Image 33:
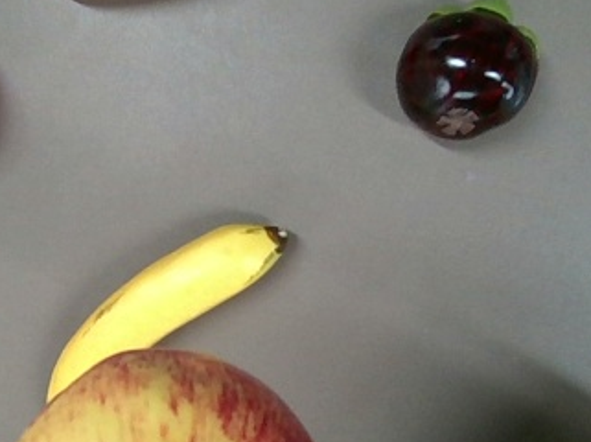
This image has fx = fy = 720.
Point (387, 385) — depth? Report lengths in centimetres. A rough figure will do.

Roughly 40 cm.

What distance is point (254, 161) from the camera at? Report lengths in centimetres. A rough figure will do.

Roughly 39 cm.

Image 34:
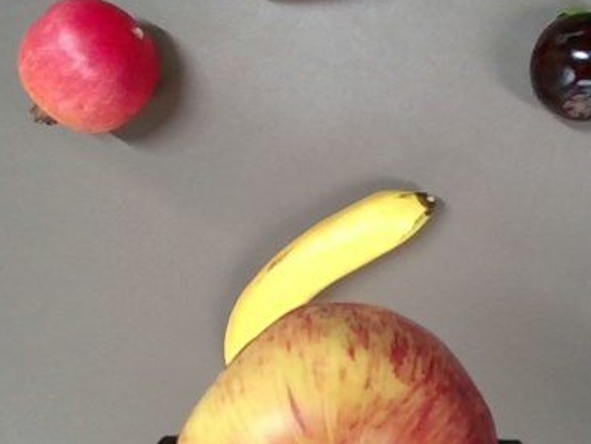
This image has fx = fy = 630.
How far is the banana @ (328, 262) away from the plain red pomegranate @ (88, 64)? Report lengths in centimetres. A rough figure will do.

Roughly 18 cm.

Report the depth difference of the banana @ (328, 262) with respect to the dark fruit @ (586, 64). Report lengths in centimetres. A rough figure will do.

Roughly 7 cm.

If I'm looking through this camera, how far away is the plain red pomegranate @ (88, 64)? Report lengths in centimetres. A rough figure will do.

Roughly 38 cm.

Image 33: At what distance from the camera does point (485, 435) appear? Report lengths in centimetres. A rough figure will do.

Roughly 40 cm.

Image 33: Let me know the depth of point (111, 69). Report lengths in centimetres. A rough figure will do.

Roughly 39 cm.

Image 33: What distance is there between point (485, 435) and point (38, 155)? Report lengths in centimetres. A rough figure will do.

Roughly 30 cm.

